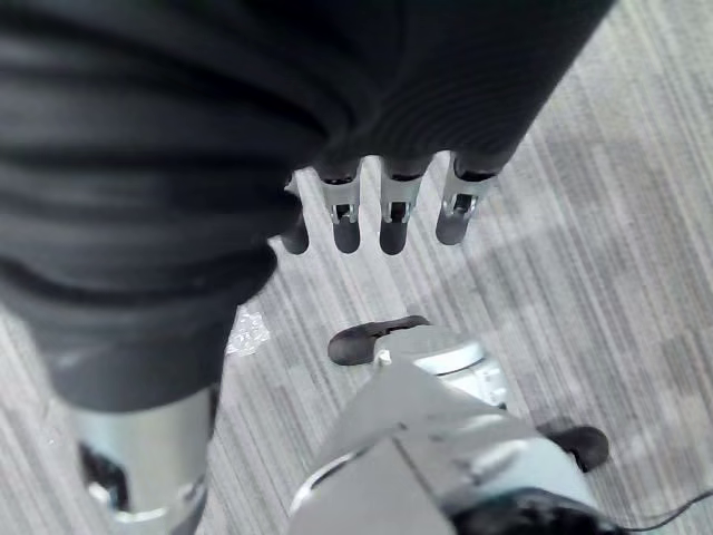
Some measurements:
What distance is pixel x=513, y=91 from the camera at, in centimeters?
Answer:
roughly 7.3 centimeters
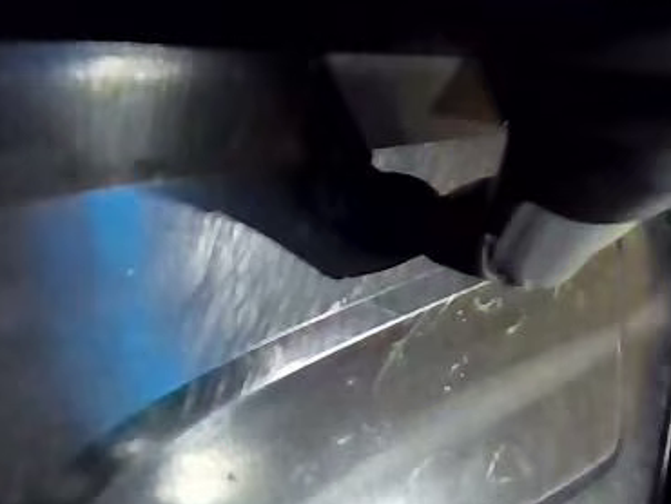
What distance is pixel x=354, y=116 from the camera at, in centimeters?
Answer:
roughly 11.2 centimeters
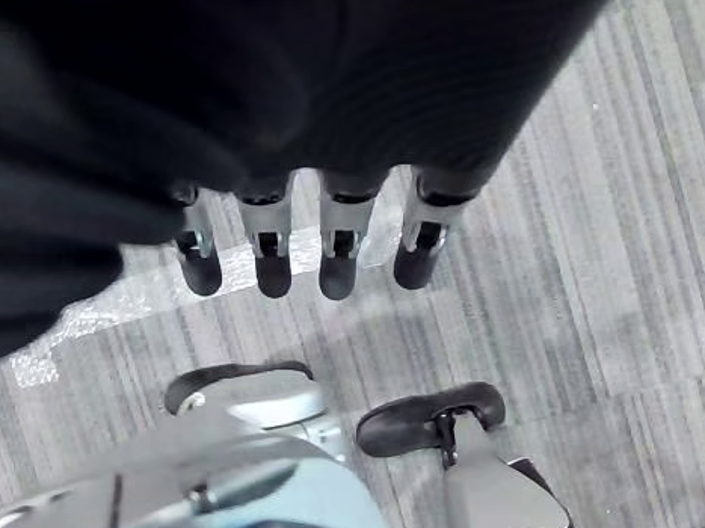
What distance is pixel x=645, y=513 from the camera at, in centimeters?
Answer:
roughly 65.8 centimeters
